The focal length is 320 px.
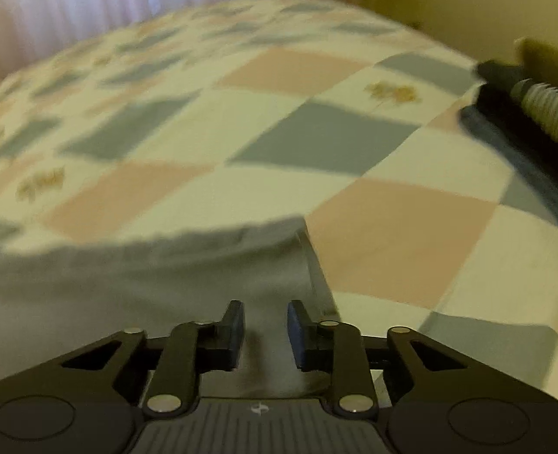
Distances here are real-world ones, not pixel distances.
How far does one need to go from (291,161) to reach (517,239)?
0.756 feet

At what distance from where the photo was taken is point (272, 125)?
0.35 m

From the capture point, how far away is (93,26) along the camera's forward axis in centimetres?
126.7

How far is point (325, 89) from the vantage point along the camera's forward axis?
0.39m

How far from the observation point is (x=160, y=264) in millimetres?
202

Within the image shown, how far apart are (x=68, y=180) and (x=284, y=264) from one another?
315 millimetres

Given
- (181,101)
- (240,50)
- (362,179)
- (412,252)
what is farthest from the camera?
(240,50)

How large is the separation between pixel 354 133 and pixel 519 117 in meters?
0.21

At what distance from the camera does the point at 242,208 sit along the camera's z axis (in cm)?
27.7

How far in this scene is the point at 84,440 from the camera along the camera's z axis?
39 millimetres

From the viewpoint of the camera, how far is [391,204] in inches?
10.51

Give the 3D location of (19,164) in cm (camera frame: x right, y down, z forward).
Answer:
(-40.4, -10.2, 38.0)

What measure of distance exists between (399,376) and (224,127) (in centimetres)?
33.3

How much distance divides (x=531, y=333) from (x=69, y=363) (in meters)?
0.28

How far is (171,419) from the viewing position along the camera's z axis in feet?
0.17

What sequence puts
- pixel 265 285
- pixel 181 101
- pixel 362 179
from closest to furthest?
pixel 265 285
pixel 362 179
pixel 181 101

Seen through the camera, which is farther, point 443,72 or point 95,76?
point 95,76

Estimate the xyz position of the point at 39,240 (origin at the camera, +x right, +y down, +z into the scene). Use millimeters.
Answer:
(-251, 12, 272)

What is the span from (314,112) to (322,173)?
0.10 m

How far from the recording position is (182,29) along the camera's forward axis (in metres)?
0.76

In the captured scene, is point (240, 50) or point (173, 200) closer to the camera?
point (173, 200)

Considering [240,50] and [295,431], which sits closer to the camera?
[295,431]

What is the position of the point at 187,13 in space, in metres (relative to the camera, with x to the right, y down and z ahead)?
(-0.298, -0.729, 0.895)
